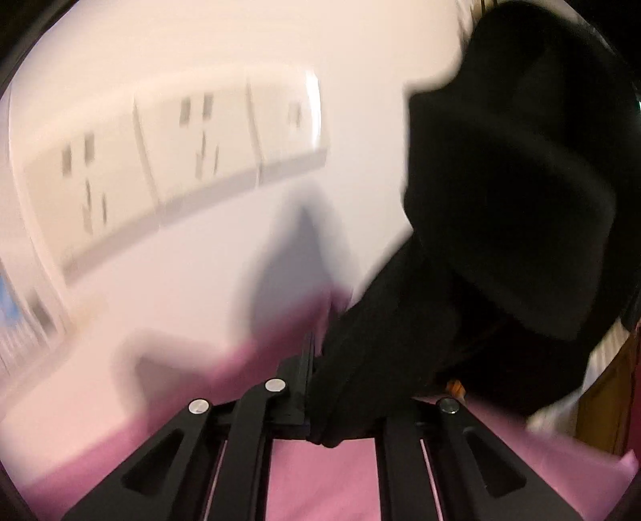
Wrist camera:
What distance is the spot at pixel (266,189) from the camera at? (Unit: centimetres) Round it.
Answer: 19 centimetres
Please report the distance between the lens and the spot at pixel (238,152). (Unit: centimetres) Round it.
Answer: 16 centimetres
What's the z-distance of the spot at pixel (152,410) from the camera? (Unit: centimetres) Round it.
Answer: 17 centimetres
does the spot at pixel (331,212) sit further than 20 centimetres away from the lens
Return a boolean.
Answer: True
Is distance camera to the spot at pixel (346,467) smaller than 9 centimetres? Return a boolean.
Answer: False
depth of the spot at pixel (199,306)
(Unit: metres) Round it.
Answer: 0.18 metres
